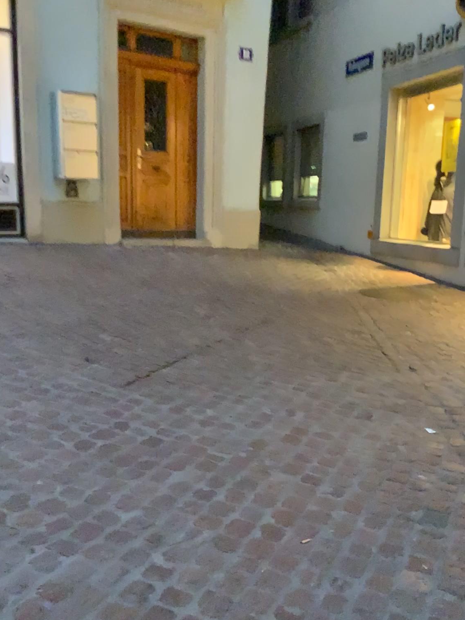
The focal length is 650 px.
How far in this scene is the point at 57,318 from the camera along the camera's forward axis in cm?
450

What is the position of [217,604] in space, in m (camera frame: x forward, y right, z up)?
(1.85, -0.04, -0.84)

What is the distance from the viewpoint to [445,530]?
231 cm

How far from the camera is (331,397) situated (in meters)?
3.54

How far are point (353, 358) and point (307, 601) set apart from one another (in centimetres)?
253

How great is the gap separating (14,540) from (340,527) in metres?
1.10

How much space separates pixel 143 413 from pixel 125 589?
1290mm

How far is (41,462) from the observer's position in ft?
8.36

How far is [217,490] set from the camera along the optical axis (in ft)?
8.15

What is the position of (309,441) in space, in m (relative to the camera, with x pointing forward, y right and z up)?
(2.99, 0.36, -0.61)

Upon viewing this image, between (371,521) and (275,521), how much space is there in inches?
13.9

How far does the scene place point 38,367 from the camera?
3.57 meters

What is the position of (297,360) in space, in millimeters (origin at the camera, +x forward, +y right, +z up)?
(4132, 414, -327)

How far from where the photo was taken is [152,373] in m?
3.67

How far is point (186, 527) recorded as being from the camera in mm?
2211

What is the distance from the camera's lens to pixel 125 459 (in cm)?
265
